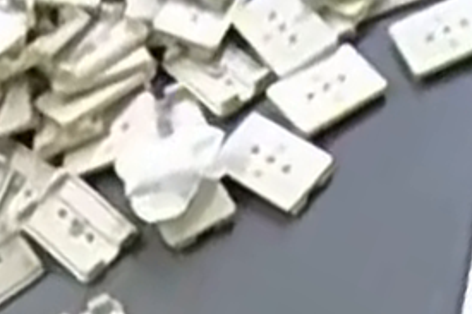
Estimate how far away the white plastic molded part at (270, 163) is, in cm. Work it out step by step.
Endpoints: (230, 134), (317, 190)
True size ≈ 3.7 cm
Size in the image = √((317 − 230)² + (190 − 134)²) = 103 px
Focal length ≈ 1290 px
Distance = focal length × true size / size in the image = 1290 × 3.7 / 103 = 46.3 cm
